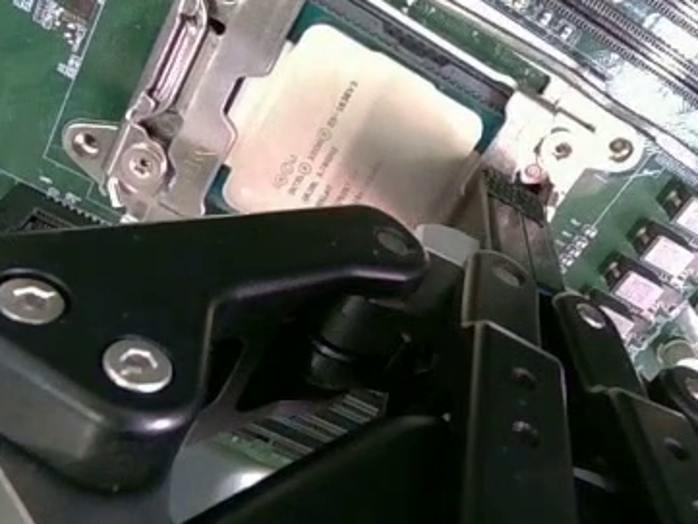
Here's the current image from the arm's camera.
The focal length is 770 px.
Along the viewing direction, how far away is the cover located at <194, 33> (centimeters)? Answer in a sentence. Looking through the camera, the cover located at <194, 33> is about 14.4 centimeters away.
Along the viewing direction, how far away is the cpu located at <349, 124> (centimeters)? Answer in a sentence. Looking through the camera, the cpu located at <349, 124> is about 14.8 centimeters away.
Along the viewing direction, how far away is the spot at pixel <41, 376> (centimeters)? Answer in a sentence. Looking through the camera, the spot at pixel <41, 376> is about 7.1 centimeters away.
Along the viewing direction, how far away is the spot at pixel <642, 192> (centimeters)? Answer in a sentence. Looking through the camera, the spot at pixel <642, 192> is about 15.7 centimeters away.
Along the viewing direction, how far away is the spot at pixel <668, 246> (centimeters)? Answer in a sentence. Looking through the camera, the spot at pixel <668, 246> is about 15.6 centimeters away.
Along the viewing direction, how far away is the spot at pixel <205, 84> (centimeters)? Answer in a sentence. Looking through the camera, the spot at pixel <205, 84> is about 14.8 centimeters away.
